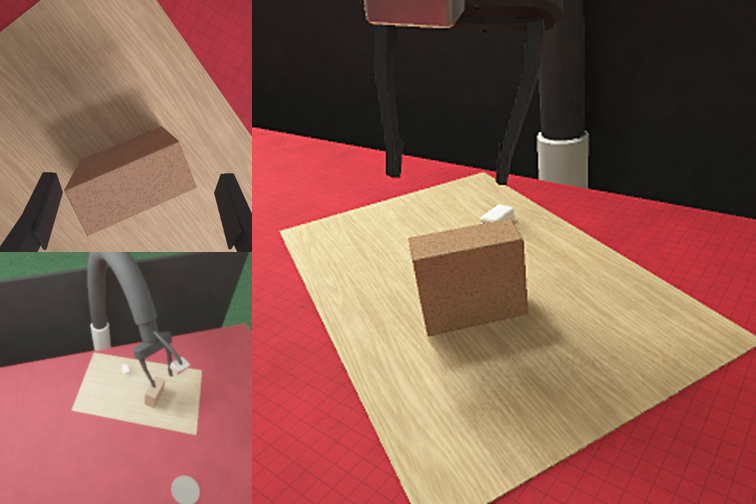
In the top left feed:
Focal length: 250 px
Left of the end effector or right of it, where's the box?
left
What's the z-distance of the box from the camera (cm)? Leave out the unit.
20.2
